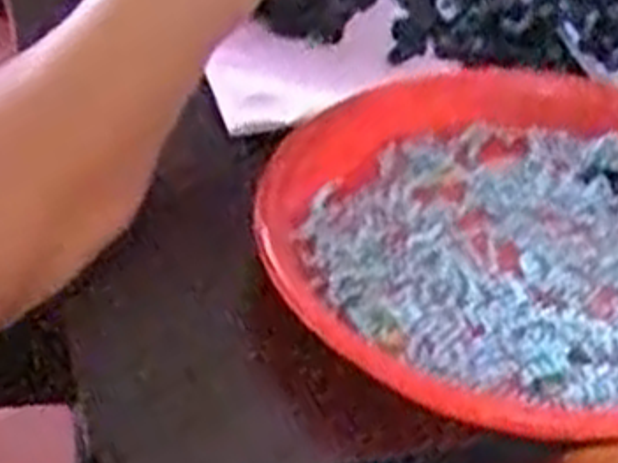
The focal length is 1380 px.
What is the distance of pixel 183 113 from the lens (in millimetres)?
654

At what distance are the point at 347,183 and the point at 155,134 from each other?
3.60 inches

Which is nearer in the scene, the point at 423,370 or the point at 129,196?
the point at 423,370

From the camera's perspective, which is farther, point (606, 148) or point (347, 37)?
point (347, 37)

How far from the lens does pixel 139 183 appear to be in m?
0.620

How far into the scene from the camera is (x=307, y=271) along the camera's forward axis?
0.594m

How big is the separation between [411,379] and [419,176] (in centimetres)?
13.4

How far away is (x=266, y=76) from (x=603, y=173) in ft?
0.578

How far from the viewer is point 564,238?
0.621 meters

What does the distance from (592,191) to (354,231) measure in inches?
4.69

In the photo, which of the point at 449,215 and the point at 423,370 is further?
the point at 449,215

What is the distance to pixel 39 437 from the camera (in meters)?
1.026

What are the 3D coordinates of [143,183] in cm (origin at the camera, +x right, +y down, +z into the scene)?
(-7.4, -2.1, 62.3)

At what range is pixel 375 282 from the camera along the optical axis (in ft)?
1.938

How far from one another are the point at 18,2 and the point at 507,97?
16.85 inches

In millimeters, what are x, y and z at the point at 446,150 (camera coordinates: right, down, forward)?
(67, -40, 674)

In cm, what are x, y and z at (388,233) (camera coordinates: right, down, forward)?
(3.6, 0.1, 61.9)

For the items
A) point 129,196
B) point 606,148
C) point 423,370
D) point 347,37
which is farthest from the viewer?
point 347,37

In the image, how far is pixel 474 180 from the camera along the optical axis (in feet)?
2.152

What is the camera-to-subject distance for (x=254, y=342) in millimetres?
709

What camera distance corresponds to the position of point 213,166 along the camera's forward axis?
0.700 meters

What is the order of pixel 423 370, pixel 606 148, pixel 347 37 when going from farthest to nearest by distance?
pixel 347 37 → pixel 606 148 → pixel 423 370

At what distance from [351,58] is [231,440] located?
22.2 cm
